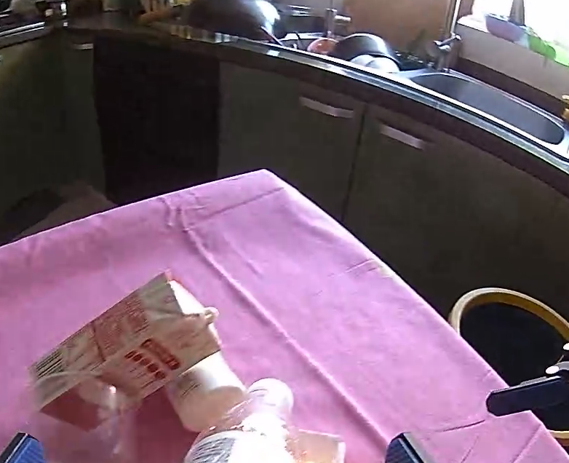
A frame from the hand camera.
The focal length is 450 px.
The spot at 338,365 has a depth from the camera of 35 cm.
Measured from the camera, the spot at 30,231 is 157 cm away.
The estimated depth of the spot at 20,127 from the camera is 150 cm.
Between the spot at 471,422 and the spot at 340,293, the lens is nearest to the spot at 471,422.
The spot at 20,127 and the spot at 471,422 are 176 cm apart.
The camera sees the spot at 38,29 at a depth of 139 cm.
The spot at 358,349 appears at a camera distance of 37 cm.
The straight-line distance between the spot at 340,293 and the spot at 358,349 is 7 cm.
